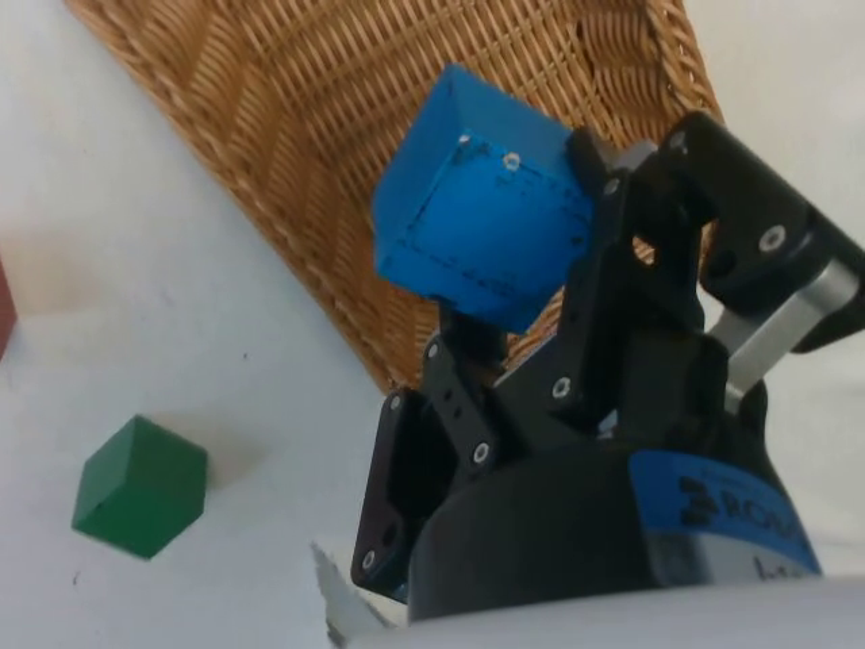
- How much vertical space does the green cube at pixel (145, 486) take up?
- 2 inches
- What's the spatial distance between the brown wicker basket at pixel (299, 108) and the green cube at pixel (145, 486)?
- 8 inches
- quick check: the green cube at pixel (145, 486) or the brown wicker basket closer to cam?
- the brown wicker basket
